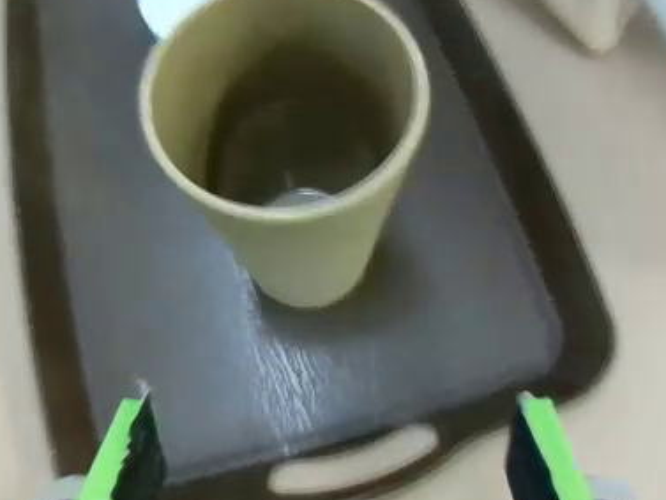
(1) Does the surface at x=575, y=488 or the surface at x=121, y=43 sit farther from the camera? Answer in a sentence.
Solution: The surface at x=121, y=43 is the more distant one.
(2) Looking at this photo, what's the depth of the surface at x=105, y=119, in meters? Answer in a sentence.
Solution: It's roughly 0.367 m from the lens.
(3) Given the surface at x=15, y=92 and the surface at x=219, y=98, return the one closer to the camera. Answer in a sentence.
Solution: The surface at x=219, y=98 is in front.
(4) Taking depth into account, what's the distance between the surface at x=15, y=92 and the surface at x=575, y=488, in meters? Tell me briefly.
Solution: About 0.378 m apart.
(5) Depth of the surface at x=357, y=297 from the viewer, in meters? Answer in a sentence.
Solution: It's roughly 0.330 m from the lens.
(6) Along the viewing direction, how far away is the surface at x=92, y=207, in meters? Tell me briefly.
Solution: Around 0.349 m.
(7) How far do you reckon the surface at x=92, y=207 is from the surface at x=219, y=98, in meters? Tell me briefly.
Solution: About 0.146 m, straight-line.
